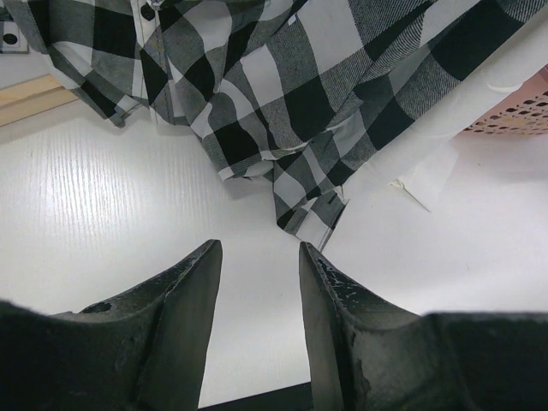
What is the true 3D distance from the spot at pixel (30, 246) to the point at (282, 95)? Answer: 28.4 cm
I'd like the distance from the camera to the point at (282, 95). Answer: 23.6 cm
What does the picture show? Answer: A black gripper's two fingers point toward a crumpled checked cloth on a white surface, with part of a pink perforated object at the right.
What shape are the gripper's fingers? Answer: They are wedge-shaped, narrowing toward the tips.
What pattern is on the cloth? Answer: Black, white and grey checks
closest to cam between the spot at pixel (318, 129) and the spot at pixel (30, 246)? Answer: The spot at pixel (318, 129)
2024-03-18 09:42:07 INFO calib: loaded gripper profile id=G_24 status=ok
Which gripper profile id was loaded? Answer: The loaded gripper profile id was G_24.
